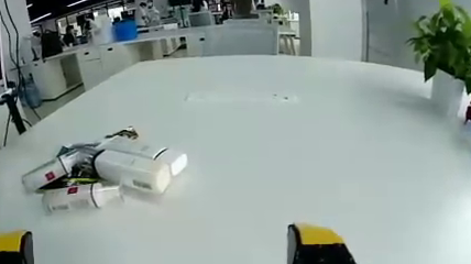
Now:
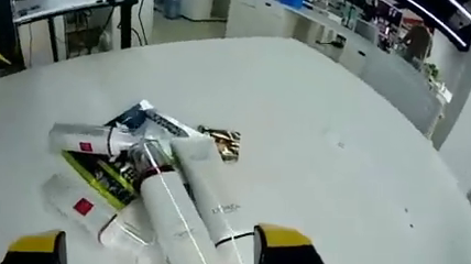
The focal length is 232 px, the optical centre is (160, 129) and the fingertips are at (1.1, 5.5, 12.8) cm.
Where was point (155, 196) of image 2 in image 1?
[106, 161]
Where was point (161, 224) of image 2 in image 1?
[118, 169]
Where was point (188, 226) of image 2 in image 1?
[132, 158]
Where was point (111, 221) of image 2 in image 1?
[93, 184]
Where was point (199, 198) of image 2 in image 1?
[129, 155]
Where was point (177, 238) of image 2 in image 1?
[131, 165]
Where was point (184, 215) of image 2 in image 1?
[126, 156]
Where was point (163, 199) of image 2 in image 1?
[110, 157]
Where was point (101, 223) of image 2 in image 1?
[88, 189]
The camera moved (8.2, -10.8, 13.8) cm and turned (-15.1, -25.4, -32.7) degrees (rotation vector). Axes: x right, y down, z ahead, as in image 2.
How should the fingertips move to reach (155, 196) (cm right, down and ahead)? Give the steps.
Match in image 1: (106, 161)
Lens distortion: small
With the camera's turn undone = (106, 161) rotated by (15.1, 25.4, 32.7) degrees = (214, 97)
Parallax in y = 97 - 196 = -99 px
Pixels from centre = 97 - 129 = -32 px
Depth = (focal length * move down - pixels from centre * move ahead) / parallax = (232 * (-10.8) - (-32) * 13.8) / (-99) = (-2505.6 - (-441.6)) / (-99) = -2064 / (-99) = 20.8 cm
Right of the camera: about -0.4 cm
Down from the camera: about 6.2 cm
From the fingertips = (right, down, depth) - fingertips = (-0.4, 6.2, 20.8) - (1.1, 5.5, 12.8) = (-1.5, 0.7, 8.0) cm
Between the fingers? no
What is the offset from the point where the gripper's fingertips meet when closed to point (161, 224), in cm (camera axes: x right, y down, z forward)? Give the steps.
Match in image 1: (118, 169)
Lens distortion: small
With the camera's turn undone = (118, 169) rotated by (15.1, 25.4, 32.7) degrees = (220, 110)
Parallax in y = 110 - 224 = -114 px
Pixels from centre = 110 - 129 = -19 px
Depth = (focal length * move down - pixels from centre * move ahead) / parallax = (232 * (-10.8) - (-19) * 13.8) / (-114) = (-2505.6 - (-262.2)) / (-114) = -2243.4 / (-114) = 19.7 cm
Right of the camera: about 0.1 cm
Down from the camera: about 8.7 cm
From the fingertips = (right, down, depth) - fingertips = (0.1, 8.7, 19.7) - (1.1, 5.5, 12.8) = (-1.0, 3.2, 6.9) cm
Between the fingers? no
